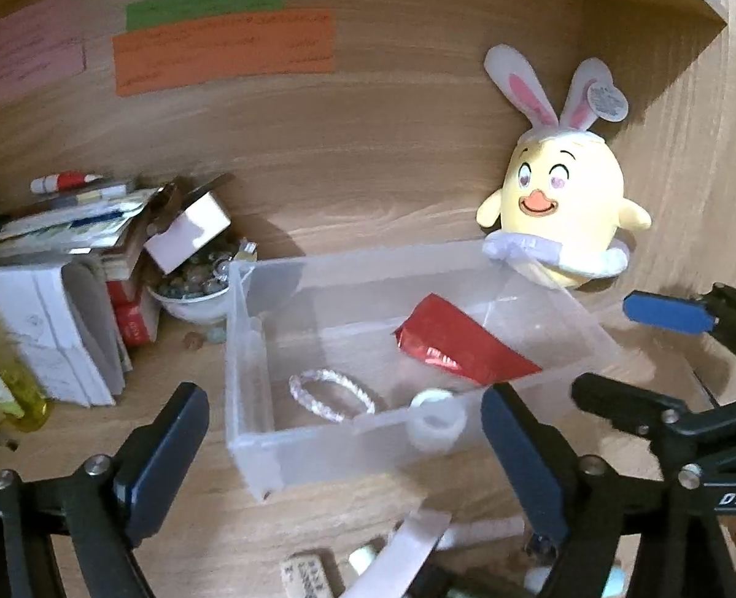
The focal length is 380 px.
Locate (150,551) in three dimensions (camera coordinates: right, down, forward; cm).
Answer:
(-13.3, 16.1, 16.8)

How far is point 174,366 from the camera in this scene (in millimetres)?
294

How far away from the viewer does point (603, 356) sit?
0.733ft

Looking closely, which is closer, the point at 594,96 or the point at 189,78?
the point at 189,78

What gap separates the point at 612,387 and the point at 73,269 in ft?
1.018

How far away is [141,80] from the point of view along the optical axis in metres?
0.251

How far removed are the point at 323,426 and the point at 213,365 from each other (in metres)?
0.165

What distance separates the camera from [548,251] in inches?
13.07

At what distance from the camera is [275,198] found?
369 mm

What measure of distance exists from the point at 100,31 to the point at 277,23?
0.167m

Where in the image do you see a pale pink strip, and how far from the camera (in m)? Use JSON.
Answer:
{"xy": [375, 582], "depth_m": 0.152}

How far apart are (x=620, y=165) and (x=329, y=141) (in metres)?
0.344

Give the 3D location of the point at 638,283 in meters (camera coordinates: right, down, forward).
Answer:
(0.328, -0.015, 0.371)

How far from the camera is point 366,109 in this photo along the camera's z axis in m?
0.345

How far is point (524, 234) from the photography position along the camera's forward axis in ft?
1.162

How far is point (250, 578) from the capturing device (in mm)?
168

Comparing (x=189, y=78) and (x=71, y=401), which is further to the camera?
(x=189, y=78)

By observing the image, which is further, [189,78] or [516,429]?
[189,78]
